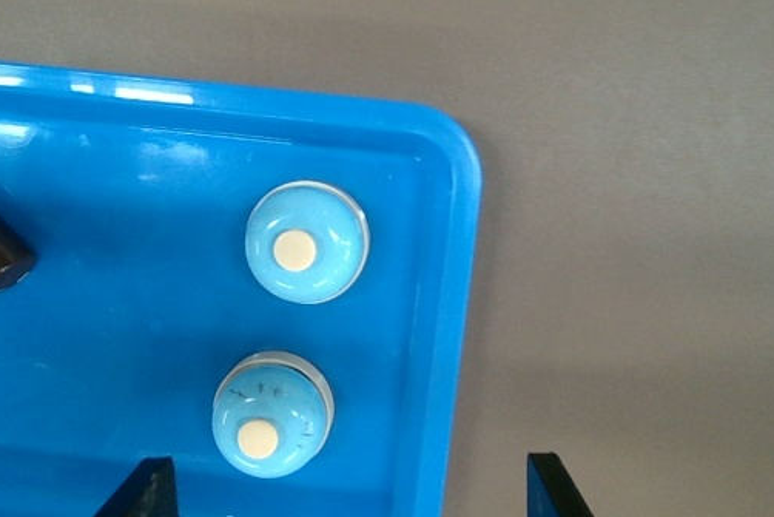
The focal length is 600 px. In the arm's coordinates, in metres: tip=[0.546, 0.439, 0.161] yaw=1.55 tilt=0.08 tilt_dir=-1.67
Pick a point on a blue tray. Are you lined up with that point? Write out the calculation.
Blue tray: pixel (36, 388)
Where the gripper would land: (390, 325)
Error right in the picture ≈ -0.204 m
Error up in the picture ≈ -0.037 m
Picture right, in the arm's axes = (cos(yaw), sin(yaw)) = (cos(1.55), sin(1.55)) = (0.021, 1.000)
Picture up, in the arm's axes = (-sin(yaw), cos(yaw)) = (-1.000, 0.021)
Move = error right × picture right + error up × picture up = -0.204 × (0.021, 1.000) + (-0.037) × (-1.000, 0.021) = (0.033, -0.205) m
New position = tip + move = (0.546, 0.439) + (0.033, -0.205) = (0.579, 0.234) m
Length of the move = √(0.033² + (-0.205)²) = 0.208 m
Lined up (within 0.02 m)? 0.208 ≥ 0.02, so no
